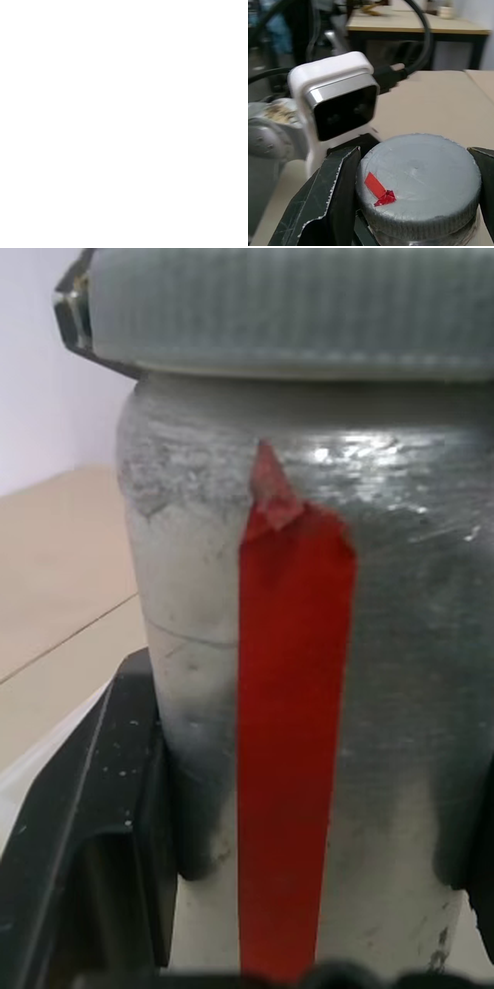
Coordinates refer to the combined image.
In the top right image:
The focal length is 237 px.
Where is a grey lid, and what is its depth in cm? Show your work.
Position in the image: (418, 182)
Opposite edges: (356, 186), (480, 186)
Size in the image = 480 − 356 = 124 px
Physical size ≈ 4.4 cm
Depth = focal length × physical size ÷ size in the image = 237 × 4.4 ÷ 124 = 8.4 cm
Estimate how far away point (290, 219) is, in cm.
6.1
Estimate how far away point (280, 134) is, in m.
0.213
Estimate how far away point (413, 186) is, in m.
0.084
